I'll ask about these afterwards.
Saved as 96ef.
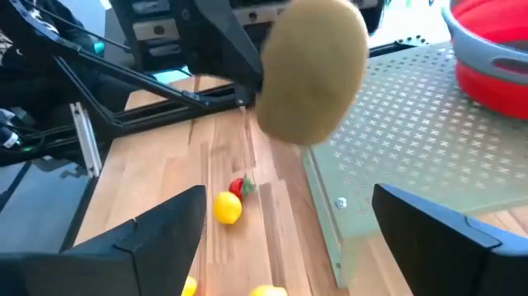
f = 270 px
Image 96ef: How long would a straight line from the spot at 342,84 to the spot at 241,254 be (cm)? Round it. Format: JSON {"result_cm": 31}
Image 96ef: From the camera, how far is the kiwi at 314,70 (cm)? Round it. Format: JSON {"result_cm": 11}
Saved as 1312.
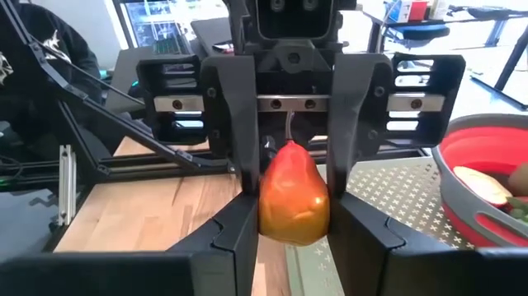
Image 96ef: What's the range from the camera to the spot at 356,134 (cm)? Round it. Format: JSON {"result_cm": 27}
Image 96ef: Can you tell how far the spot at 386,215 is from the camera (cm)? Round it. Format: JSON {"result_cm": 10}
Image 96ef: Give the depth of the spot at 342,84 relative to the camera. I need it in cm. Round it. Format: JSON {"result_cm": 12}
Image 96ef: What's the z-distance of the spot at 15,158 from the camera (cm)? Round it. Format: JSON {"result_cm": 62}
